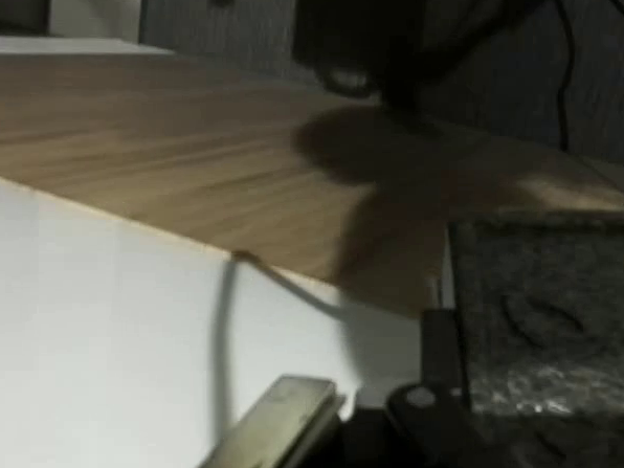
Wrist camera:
Query: From where this photo was taken, how far away is point (446, 133)?
A) 71.0 centimetres
B) 120.9 centimetres
C) 41.7 centimetres
Result: B
Query: Compare the depth of point (489, 288) and point (190, 374). Which is farther?
A) point (190, 374)
B) point (489, 288)
Result: A
Query: Where along the depth axis is point (10, 197), counting from the camera?
A) 29.1 centimetres
B) 59.7 centimetres
Result: B
